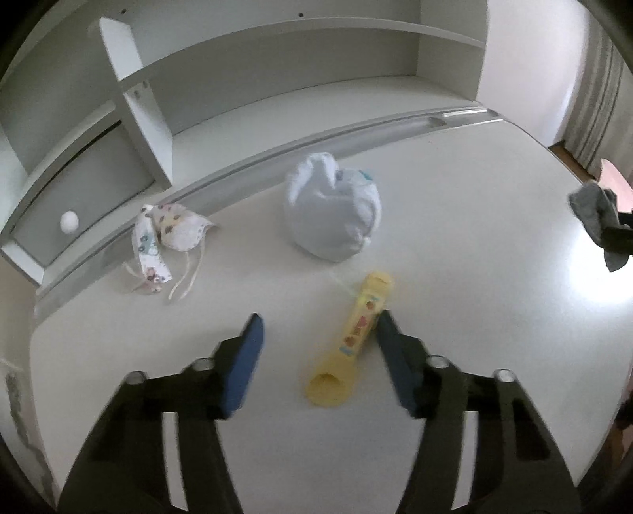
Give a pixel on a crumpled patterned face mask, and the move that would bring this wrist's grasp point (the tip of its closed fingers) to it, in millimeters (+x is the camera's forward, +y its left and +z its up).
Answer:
(166, 241), offset (12, 102, 45)

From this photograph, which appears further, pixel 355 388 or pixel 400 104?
pixel 400 104

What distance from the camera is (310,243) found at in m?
0.143

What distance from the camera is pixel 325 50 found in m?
0.273

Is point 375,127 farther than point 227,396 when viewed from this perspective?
Yes

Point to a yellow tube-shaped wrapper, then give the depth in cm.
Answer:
[350,339], 11.1 cm

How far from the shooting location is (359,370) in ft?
0.365

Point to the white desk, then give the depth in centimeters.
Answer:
(474,237), 14.9 centimeters

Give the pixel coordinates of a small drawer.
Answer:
[79,201]

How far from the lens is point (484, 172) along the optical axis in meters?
0.187

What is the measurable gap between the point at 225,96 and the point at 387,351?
14.07 inches

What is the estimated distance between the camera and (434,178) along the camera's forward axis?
7.20 inches

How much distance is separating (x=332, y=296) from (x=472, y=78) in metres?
0.436

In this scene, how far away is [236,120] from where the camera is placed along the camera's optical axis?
10.53 inches

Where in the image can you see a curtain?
[597,99]

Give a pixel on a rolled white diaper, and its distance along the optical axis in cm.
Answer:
[332, 209], 13.1 cm

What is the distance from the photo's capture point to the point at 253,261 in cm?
15.1

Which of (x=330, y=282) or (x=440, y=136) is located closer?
(x=330, y=282)

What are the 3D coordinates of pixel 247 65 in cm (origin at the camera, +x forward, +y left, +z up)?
(24.9, 9.5, 26.5)

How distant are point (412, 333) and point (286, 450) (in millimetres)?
90

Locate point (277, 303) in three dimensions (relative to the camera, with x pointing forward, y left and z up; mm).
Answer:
(134, 22, -26)

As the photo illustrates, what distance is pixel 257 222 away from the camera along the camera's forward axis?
0.552ft

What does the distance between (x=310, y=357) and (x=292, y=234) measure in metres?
0.072
